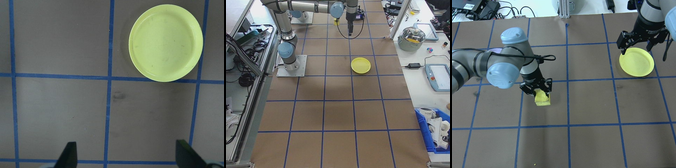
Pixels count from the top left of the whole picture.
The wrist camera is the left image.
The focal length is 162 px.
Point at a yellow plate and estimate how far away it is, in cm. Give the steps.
Pixel: (166, 42)
Edges: (128, 43), (202, 43)
Apparent size = 202 - 128 = 74 px
True size ≈ 18.6 cm
Depth = focal length × true size / apparent size = 162 × 18.6 / 74 = 40.7 cm
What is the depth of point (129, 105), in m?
0.435
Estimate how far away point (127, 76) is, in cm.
42.3
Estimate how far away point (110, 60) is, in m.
0.415
